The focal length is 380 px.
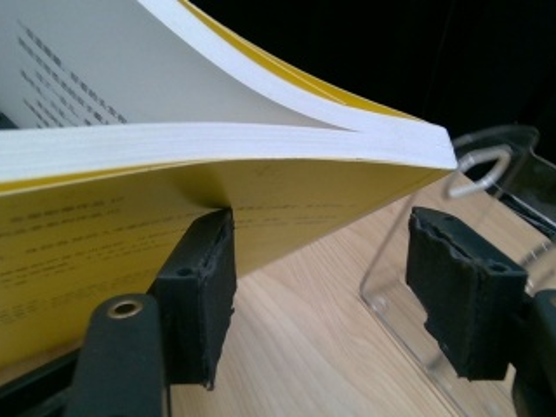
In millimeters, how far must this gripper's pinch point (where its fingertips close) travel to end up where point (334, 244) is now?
251

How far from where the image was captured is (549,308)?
0.062 m

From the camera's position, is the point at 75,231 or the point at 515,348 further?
the point at 75,231

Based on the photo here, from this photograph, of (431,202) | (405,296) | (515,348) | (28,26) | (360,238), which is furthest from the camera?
(360,238)

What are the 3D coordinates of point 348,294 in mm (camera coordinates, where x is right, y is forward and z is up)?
(59, 313, -72)

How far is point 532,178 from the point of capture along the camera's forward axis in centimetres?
30.3

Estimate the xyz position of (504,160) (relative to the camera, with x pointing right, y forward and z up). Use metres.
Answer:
(0.183, 0.297, 0.039)

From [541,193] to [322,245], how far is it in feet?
0.615

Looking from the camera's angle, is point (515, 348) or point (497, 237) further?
point (497, 237)

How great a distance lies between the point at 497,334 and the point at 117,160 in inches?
3.42

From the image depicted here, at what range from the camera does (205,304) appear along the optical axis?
7.2 cm

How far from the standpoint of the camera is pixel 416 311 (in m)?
0.311

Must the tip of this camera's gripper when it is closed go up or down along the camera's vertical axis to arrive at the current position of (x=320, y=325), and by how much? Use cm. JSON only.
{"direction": "down", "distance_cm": 8.2}

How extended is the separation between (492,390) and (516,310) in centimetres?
25.3

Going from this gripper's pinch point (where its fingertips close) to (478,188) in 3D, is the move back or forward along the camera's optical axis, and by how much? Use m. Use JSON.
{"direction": "forward", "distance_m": 0.189}

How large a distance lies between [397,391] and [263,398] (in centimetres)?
9.3

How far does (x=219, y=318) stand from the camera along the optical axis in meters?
0.083

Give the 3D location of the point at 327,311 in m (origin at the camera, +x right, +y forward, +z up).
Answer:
(0.039, 0.295, -0.081)

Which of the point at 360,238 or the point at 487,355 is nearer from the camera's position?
the point at 487,355

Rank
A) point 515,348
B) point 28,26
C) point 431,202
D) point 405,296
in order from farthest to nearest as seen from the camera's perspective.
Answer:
point 405,296 > point 431,202 > point 28,26 > point 515,348

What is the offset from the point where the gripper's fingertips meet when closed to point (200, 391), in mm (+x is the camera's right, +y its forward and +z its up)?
(-59, 117, -104)

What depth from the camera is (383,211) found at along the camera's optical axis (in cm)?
41.9

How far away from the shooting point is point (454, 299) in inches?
3.10

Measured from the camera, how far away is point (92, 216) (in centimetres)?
9.6

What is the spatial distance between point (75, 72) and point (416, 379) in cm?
27.3

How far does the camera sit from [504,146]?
0.934 feet

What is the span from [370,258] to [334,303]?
7.3cm
